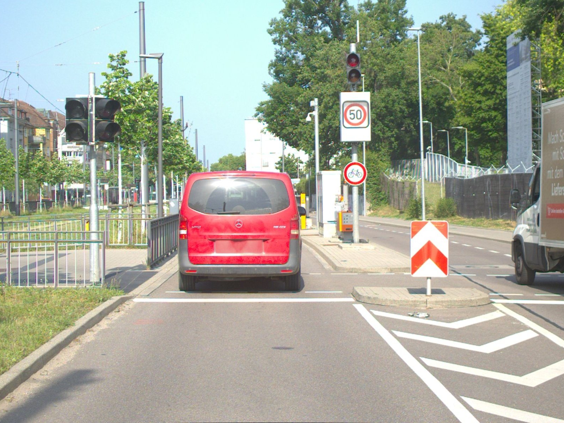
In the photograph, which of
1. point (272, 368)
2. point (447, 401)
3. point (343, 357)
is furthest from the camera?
point (343, 357)

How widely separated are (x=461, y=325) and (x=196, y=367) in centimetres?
444

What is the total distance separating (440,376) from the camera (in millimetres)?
10171

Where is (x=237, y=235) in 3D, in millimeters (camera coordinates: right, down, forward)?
(-636, 337, 17358)

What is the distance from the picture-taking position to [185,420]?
317 inches

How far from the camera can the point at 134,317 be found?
1472cm

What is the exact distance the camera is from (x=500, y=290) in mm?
19332

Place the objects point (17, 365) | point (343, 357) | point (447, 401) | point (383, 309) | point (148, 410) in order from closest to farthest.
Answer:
point (148, 410), point (447, 401), point (17, 365), point (343, 357), point (383, 309)

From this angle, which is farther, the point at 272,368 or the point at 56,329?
the point at 56,329

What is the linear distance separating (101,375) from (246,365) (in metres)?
1.42

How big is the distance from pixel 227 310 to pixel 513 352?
494 cm

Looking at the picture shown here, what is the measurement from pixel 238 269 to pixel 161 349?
570 cm

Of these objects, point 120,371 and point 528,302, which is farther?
point 528,302

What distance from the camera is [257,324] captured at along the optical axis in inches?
559

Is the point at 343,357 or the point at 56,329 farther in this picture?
the point at 56,329

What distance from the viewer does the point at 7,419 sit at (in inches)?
314

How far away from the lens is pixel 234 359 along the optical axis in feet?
36.5

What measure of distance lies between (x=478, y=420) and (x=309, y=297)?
9.50 m

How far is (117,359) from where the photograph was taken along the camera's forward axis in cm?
1101

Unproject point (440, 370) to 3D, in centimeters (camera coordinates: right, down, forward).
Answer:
(137, 137, 1052)

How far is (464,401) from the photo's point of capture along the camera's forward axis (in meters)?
8.99

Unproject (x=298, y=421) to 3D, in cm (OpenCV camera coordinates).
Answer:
(11, 138, 801)

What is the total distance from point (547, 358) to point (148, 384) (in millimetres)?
3938
